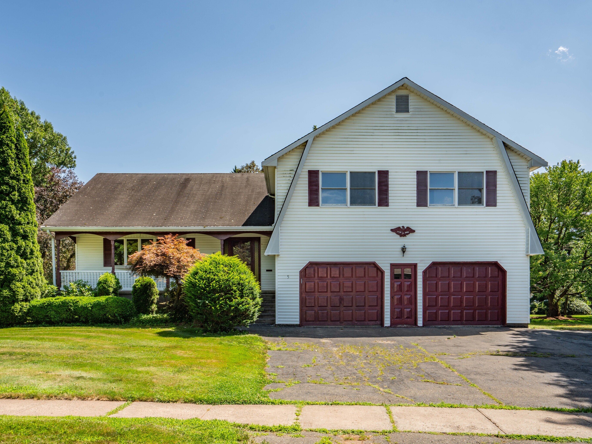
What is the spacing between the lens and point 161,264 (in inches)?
536

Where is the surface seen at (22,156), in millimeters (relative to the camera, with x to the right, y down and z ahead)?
(-10645, -2565, 13883)

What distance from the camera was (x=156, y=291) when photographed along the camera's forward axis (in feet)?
49.8

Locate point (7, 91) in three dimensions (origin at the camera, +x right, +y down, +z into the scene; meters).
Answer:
(-27.00, -12.17, 33.25)

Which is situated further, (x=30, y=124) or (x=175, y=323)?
(x=30, y=124)

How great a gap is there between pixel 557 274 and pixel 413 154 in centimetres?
1288

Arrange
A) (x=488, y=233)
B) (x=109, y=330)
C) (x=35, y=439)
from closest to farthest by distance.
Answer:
(x=35, y=439) < (x=109, y=330) < (x=488, y=233)

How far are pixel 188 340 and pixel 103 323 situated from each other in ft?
16.6

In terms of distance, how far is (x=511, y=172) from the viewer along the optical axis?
13.9 meters

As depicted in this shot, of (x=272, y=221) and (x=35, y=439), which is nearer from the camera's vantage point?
(x=35, y=439)

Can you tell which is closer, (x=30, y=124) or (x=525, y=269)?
(x=525, y=269)

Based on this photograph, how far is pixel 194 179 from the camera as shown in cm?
2170

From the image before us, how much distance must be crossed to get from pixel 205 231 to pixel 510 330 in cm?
1303

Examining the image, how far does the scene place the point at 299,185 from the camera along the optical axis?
13797 millimetres

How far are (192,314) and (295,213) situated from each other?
5.10m

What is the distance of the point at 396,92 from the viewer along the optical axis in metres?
14.1

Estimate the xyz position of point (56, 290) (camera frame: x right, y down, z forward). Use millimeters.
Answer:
(-10488, 2996, 15664)

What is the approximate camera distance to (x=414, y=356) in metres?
9.63

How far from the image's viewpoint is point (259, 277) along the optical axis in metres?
18.4

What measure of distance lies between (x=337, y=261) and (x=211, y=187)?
10.1 m

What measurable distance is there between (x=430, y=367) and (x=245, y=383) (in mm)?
4375

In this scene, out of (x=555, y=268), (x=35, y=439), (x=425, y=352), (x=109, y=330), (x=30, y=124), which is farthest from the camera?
(x=30, y=124)

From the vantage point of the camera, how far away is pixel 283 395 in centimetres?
642
